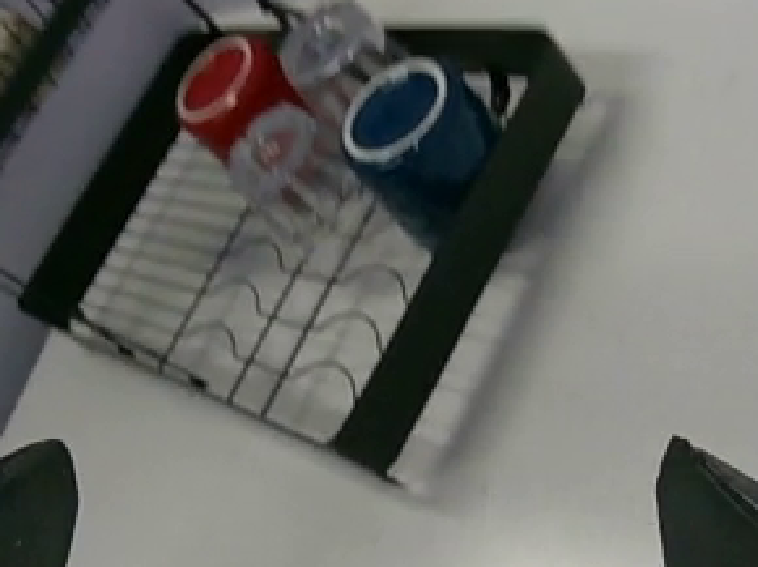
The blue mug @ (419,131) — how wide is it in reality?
9.0 centimeters.
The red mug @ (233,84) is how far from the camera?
69.8 centimeters.
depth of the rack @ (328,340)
66.7 centimeters.
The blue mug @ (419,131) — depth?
56.2 centimeters.
